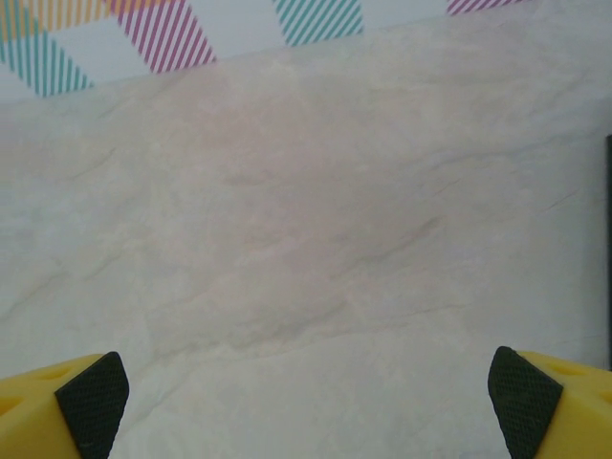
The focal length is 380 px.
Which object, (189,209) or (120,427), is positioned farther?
(189,209)

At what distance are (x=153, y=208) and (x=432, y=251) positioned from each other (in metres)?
0.26

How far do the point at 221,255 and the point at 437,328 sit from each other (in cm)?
18.0

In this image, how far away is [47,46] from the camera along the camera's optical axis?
0.44 metres

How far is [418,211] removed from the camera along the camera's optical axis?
298mm

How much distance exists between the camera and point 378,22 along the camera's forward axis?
405mm

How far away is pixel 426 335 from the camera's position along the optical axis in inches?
10.01

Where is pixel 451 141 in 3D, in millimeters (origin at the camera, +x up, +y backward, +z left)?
(77, -321, -129)

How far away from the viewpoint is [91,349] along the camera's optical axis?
0.31 meters

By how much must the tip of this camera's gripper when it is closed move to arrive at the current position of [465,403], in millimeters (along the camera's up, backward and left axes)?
(-71, -137, -100)

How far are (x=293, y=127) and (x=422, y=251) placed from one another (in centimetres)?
17.8

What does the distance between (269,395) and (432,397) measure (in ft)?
0.36

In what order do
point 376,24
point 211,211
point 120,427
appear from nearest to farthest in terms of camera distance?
point 120,427 → point 211,211 → point 376,24

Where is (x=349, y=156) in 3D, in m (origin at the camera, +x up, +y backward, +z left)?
(0.067, -0.339, -0.043)

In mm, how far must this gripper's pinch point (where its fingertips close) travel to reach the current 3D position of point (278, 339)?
190

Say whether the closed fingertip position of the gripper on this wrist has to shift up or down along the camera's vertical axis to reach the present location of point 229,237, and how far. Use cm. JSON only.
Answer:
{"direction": "up", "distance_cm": 2.9}

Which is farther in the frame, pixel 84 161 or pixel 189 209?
pixel 84 161

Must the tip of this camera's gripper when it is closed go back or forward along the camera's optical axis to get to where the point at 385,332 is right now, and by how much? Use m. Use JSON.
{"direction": "forward", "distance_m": 0.169}

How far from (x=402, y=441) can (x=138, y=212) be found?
0.986ft

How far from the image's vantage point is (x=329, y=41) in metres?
0.42

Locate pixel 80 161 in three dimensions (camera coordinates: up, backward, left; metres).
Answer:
(0.079, -0.424, 0.251)

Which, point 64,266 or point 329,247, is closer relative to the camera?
point 329,247

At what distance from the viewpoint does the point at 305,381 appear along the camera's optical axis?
259mm

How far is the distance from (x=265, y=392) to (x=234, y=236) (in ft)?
0.43

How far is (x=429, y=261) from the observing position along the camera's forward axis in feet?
0.91

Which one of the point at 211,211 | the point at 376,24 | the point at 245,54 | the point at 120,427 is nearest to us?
the point at 120,427

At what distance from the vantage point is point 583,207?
0.27 meters
